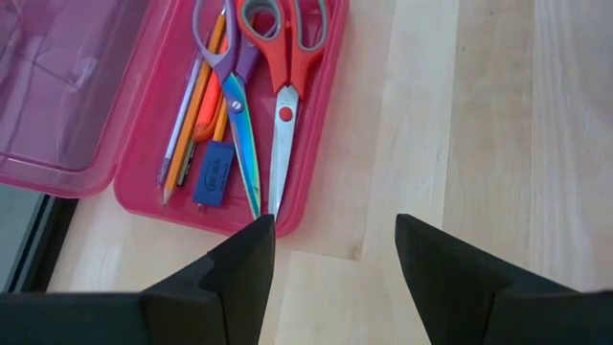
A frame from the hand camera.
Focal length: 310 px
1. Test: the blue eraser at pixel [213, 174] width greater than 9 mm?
Yes.
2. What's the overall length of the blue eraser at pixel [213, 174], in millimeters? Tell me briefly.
48 mm, roughly.
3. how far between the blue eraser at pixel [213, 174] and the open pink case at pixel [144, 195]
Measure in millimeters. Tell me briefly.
Looks like 53 mm.
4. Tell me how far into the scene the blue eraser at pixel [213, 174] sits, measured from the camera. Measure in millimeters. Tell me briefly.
About 230 mm from the camera.
